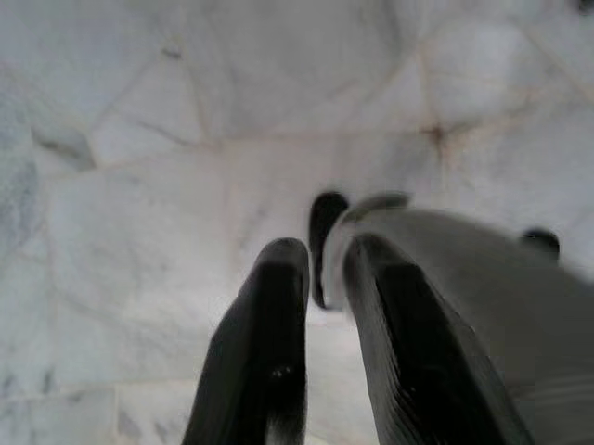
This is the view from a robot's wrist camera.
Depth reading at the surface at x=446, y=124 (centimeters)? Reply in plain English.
Maybe 62.1cm.
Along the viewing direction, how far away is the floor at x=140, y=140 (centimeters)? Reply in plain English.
It's roughly 63.8cm from the lens.
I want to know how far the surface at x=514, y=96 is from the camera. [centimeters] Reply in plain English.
Its depth is about 61.6cm.
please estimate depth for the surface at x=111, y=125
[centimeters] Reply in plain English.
That's 63.9cm.
